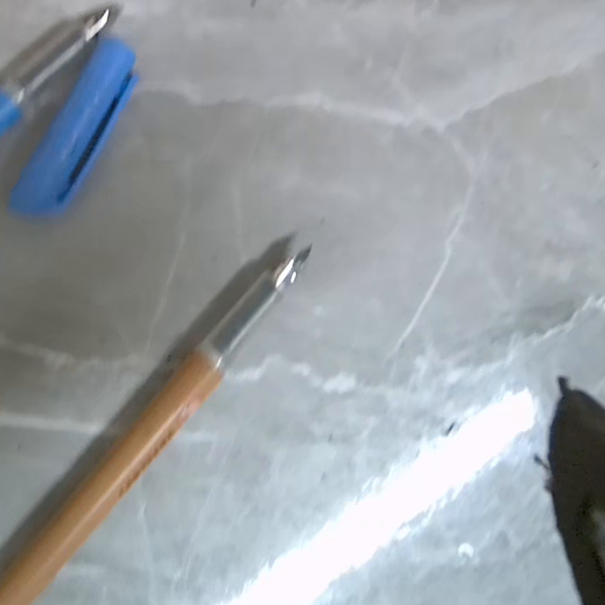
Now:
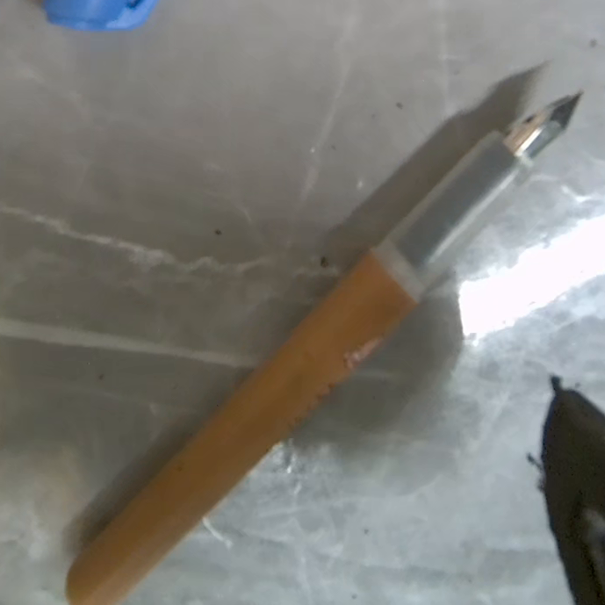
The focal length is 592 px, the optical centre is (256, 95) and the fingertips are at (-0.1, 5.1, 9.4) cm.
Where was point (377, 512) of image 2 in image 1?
[204, 541]
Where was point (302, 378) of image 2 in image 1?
[153, 431]
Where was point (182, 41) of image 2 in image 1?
[87, 222]
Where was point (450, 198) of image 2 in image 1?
[242, 312]
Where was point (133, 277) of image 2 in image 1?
[46, 374]
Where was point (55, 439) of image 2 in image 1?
out of view
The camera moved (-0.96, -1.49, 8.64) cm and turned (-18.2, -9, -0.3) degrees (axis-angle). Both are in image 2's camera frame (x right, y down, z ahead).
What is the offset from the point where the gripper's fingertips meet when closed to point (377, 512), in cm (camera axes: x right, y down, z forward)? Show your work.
Match in image 1: (204, 541)
Lens distortion: small
Without the rotation = (204, 541) rotated by (18.2, 9, 0.3) degrees = (297, 296)
Shift in y = 296 - 512 = -216 px
Pixels from centre = 296 - 95 = 201 px
Depth = (focal length * move down - pixels from centre * move ahead) / shift = (592 * (-1.49) - 201 * 8.64) / (-216) = (-882.08 - 1736.64) / (-216) = -2618.72 / (-216) = 12.1 cm
Right of the camera ≈ 2.5 cm
Down from the camera ≈ 8.0 cm
From the fingertips = (right, down, depth) - fingertips = (2.5, 8.0, 12.1) - (-0.1, 5.1, 9.4) = (2.6, 2.9, 2.7) cm
Between the fingers? no
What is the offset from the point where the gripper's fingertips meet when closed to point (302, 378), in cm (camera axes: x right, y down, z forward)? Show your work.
Match in image 1: (153, 431)
Lens distortion: small, but non-square pixels can throw off triangulation
Estimated depth ≈ 10.4 cm
Right of the camera ≈ 0.8 cm
Down from the camera ≈ 4.7 cm
From the fingertips = (right, down, depth) - fingertips = (0.8, 4.7, 10.4) - (-0.1, 5.1, 9.4) = (0.9, -0.4, 1.0) cm
Between the fingers? maybe
